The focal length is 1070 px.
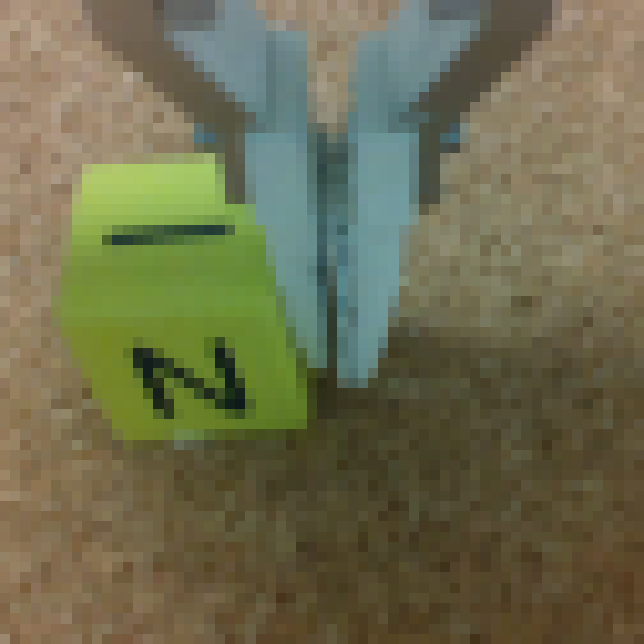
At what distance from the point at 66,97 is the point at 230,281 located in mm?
111

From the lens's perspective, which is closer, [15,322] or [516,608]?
[516,608]

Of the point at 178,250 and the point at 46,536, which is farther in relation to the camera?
the point at 46,536

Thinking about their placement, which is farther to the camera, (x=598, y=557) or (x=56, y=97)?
(x=56, y=97)

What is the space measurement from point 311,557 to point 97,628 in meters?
0.034

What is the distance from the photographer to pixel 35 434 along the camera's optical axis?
19.1 cm

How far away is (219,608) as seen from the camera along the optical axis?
0.548 ft

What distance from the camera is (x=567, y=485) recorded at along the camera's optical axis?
0.171 m

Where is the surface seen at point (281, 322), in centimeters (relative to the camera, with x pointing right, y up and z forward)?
(-0.6, 0.0, 16.2)

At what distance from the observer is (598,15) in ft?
0.785

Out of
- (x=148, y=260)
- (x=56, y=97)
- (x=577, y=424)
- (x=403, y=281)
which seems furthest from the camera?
(x=56, y=97)

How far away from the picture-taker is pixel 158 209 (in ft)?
0.531

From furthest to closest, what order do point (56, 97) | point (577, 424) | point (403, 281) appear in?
point (56, 97), point (403, 281), point (577, 424)

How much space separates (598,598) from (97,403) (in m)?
0.091

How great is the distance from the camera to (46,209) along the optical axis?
8.83 inches

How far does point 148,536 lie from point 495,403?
0.061m

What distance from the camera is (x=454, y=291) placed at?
0.198 meters

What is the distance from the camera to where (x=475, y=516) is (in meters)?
0.170

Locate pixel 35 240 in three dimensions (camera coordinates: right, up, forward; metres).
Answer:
(-0.057, 0.017, 0.219)

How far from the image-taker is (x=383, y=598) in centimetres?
16.4

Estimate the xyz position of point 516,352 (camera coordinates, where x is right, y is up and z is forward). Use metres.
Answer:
(0.034, -0.005, 0.187)

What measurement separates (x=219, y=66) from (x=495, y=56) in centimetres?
3.4

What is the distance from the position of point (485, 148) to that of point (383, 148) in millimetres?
77
